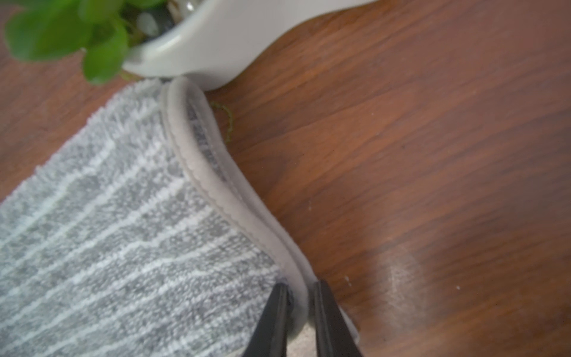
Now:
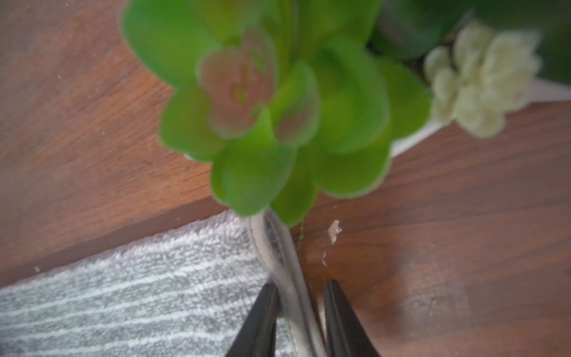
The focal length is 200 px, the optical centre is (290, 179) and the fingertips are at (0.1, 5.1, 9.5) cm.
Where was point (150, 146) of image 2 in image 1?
[45, 112]
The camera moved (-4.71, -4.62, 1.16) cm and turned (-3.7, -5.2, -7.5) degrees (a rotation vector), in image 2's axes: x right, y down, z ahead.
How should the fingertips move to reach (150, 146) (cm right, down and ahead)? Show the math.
Same point in image 1: (45, 112)
Lens distortion: small
Without the rotation = (45, 112) rotated by (3.7, 5.2, 7.5) degrees = (91, 76)
Parallax in y = 76 - 146 = -70 px
Pixels from centre = 76 - 179 = -103 px
Depth = (focal length · move down - pixels from centre · move ahead) / parallax = (200 · (-4.62) - (-103) · 1.16) / (-70) = (-924 - (-119.48)) / (-70) = -804.52 / (-70) = 11.5 cm
Right of the camera = (x - centre x) · depth / focal length = (150 - 290) · 11.5 / 200 = -8.1 cm
Down from the camera = (y - centre y) · depth / focal length = (146 - 179) · 11.5 / 200 = -1.9 cm
From the fingertips = (right, down, depth) - fingertips = (-8.1, -1.9, 11.5) - (0.1, 5.1, 9.5) = (-8.2, -7.0, 2.0) cm
Would the fingertips close on that exact spot? no
